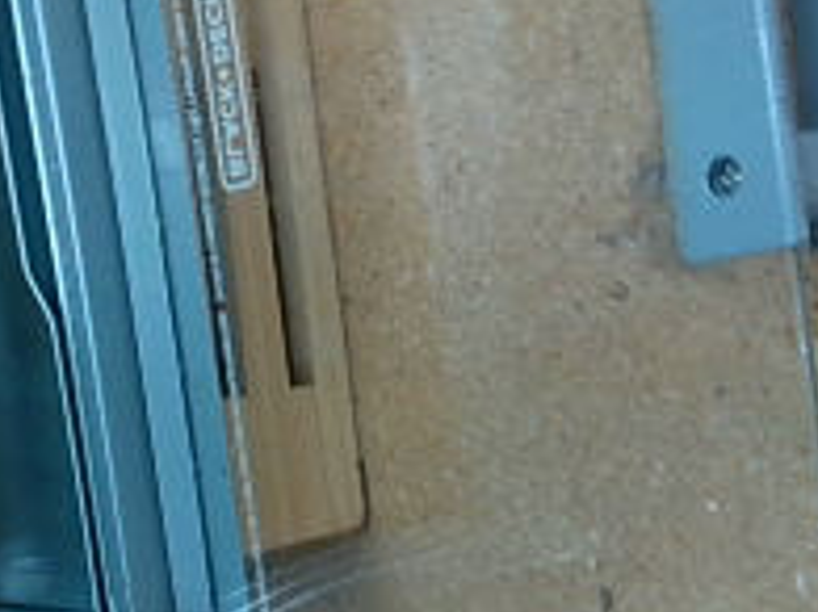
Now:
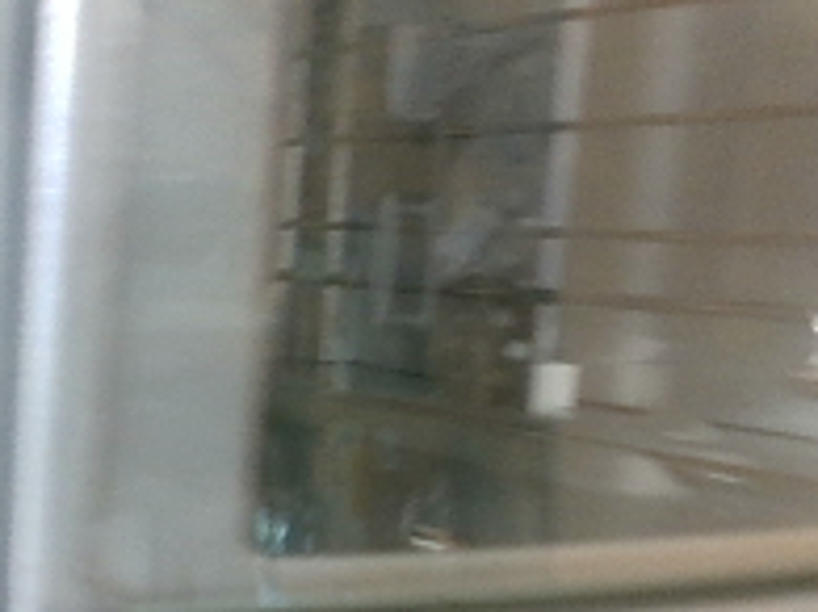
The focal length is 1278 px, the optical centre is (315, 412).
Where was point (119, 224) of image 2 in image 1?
out of view
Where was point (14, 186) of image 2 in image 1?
out of view
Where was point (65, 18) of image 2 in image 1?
out of view
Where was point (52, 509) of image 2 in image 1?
out of view
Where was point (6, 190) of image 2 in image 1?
out of view
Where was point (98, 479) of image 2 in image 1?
out of view
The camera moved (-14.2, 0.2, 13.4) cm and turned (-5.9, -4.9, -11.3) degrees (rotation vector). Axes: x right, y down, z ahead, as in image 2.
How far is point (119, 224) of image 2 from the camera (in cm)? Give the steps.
Match in image 1: out of view, so can't triangulate
Depth by eye: about 12.7 cm
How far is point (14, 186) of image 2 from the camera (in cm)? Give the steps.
Match in image 1: out of view, so can't triangulate
Depth by eye: about 12.9 cm
